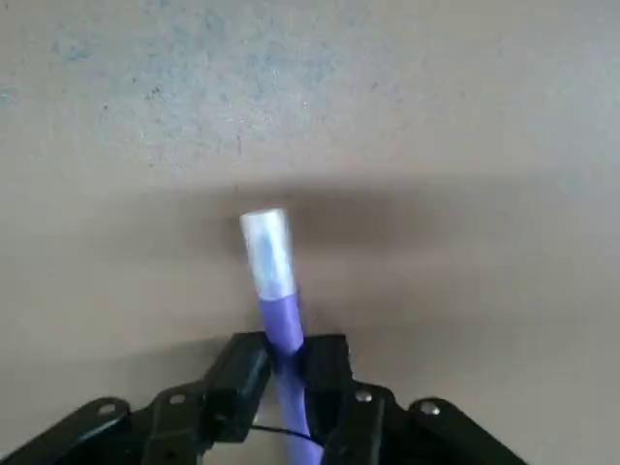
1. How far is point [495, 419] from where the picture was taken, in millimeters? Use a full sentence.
Point [495, 419] is at a depth of 176 millimeters.
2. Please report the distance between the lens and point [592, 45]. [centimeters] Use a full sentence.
From the lens, point [592, 45] is about 15 centimeters away.
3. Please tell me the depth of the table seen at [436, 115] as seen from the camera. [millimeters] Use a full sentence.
The table seen at [436, 115] lies at roughly 150 millimeters from the camera.
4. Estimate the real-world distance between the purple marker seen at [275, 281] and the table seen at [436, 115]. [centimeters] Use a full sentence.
The distance of the purple marker seen at [275, 281] from the table seen at [436, 115] is about 9 centimeters.
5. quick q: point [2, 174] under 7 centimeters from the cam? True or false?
false
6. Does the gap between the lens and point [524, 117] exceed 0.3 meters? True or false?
false
